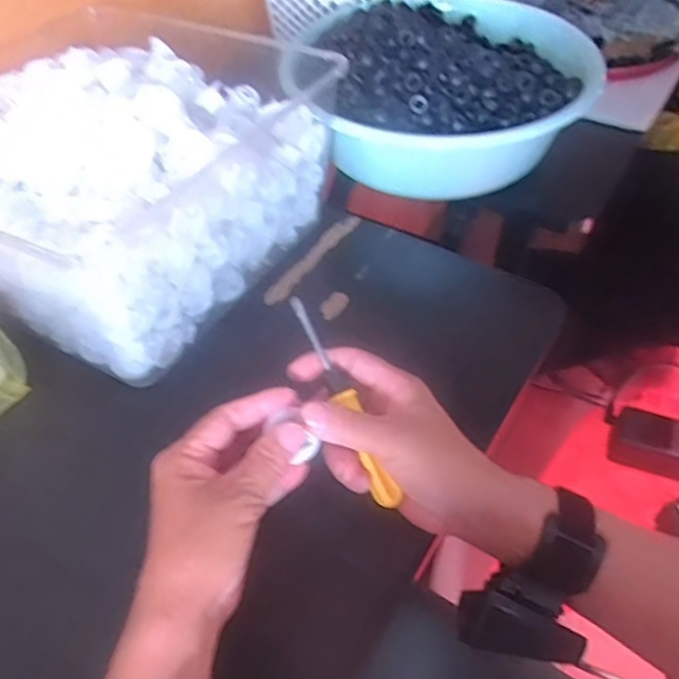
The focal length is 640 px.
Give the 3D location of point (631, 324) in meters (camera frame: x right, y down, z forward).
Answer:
(0.398, -0.019, 0.883)

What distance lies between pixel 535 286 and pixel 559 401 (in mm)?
878

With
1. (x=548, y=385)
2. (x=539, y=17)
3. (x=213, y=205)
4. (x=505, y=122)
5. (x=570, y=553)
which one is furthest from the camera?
(x=548, y=385)

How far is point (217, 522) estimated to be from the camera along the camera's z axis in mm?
317

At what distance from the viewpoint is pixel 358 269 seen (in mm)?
572

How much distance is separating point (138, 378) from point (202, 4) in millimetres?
529

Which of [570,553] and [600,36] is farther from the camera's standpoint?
[600,36]

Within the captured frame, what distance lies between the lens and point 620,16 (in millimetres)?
853

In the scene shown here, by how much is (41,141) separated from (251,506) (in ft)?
1.088

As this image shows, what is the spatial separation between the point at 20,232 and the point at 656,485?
0.696m

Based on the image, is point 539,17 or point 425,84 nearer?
point 425,84

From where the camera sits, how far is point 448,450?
0.360 metres

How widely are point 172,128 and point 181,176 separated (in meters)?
0.045

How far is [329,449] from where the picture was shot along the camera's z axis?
1.242 ft

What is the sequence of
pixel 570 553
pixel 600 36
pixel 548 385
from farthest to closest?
pixel 548 385, pixel 600 36, pixel 570 553

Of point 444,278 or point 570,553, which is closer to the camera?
point 570,553

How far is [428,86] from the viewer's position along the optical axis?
57.1 centimetres

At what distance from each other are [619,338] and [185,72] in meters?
0.674

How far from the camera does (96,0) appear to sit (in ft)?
2.098

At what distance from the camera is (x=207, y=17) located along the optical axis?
0.790 metres

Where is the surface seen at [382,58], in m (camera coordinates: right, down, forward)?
(0.039, -0.255, 0.591)

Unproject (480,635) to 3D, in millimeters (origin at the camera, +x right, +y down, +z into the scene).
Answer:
(79, 168, 358)

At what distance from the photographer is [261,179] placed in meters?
0.492
